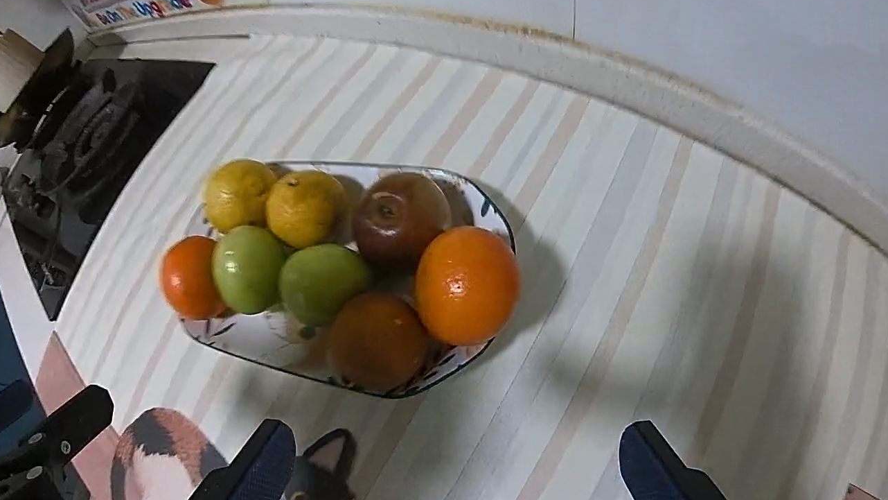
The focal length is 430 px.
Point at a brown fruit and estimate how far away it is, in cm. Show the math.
Pixel: (402, 211)
Opposite edges: (367, 260), (431, 180)
Size in pixels = √((431 - 367)² + (260 - 180)²) = 102 px
Actual size ≈ 6.2 cm
Distance = focal length × actual size / size in pixels = 430 × 6.2 / 102 = 26.1 cm
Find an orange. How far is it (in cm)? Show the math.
Pixel: (467, 274)
Opposite edges: (467, 226), (467, 345)
Size in pixels = 345 - 226 = 119 px
Actual size ≈ 6.3 cm
Distance = focal length × actual size / size in pixels = 430 × 6.3 / 119 = 22.8 cm
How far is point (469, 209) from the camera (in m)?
0.284
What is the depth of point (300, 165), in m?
0.316
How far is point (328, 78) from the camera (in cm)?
38.6
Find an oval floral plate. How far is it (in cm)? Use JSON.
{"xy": [271, 340], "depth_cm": 28.7}
